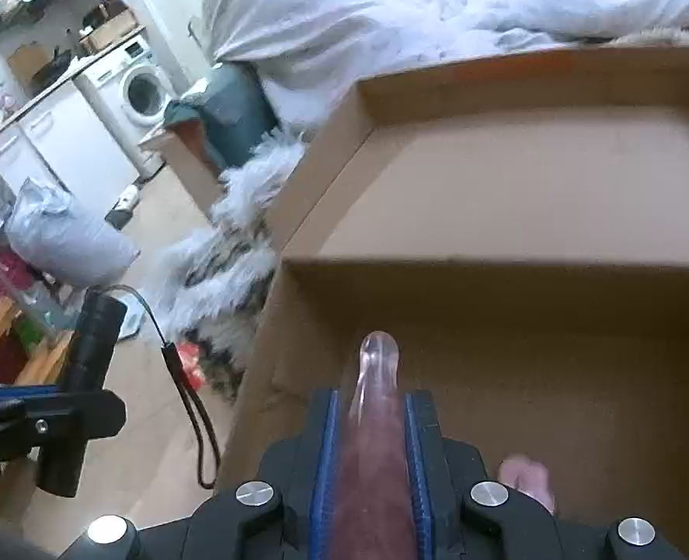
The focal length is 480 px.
the spot at pixel (201, 332) depth (from camera) (inches) = 17
the spot at pixel (686, 188) depth (from camera) (inches) = 9
the spot at pixel (151, 2) depth (from camera) (inches) = 104
the spot at pixel (94, 254) depth (from camera) (inches) = 74
